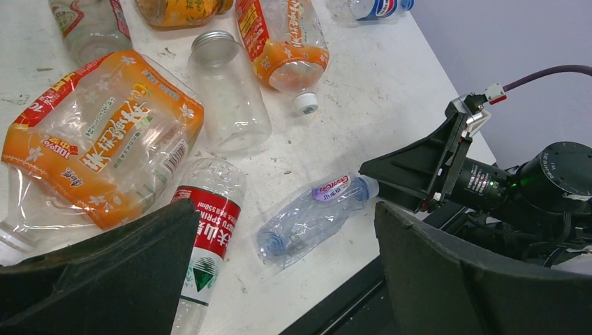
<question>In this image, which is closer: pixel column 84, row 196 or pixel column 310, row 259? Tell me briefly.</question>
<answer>That would be pixel column 84, row 196.</answer>
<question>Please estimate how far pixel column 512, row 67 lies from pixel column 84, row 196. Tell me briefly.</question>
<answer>Estimated: 78.0cm.</answer>
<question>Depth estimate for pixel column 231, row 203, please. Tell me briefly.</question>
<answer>28.3cm, roughly.</answer>
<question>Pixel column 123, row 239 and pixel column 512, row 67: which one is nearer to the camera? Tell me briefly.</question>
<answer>That would be pixel column 123, row 239.</answer>
